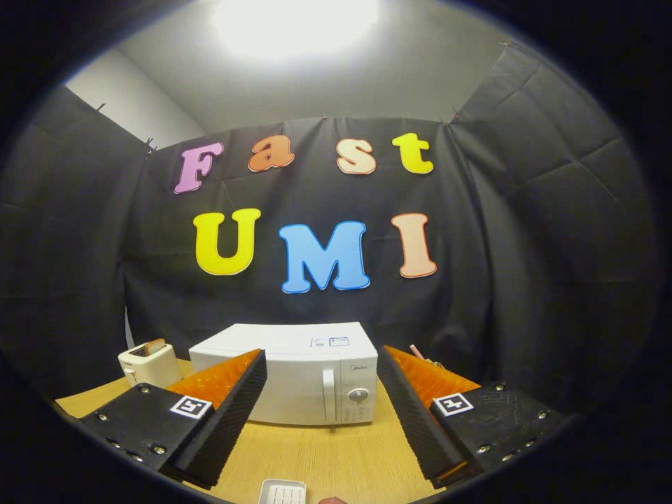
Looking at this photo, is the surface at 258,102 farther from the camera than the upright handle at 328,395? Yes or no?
Yes.
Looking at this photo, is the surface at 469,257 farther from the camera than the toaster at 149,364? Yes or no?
Yes.
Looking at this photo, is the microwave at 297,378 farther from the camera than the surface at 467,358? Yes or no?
No.
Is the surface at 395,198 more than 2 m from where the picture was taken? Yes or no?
No.
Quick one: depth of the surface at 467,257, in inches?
31.0 in.
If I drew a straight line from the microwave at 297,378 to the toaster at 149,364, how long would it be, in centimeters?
45.7 cm.
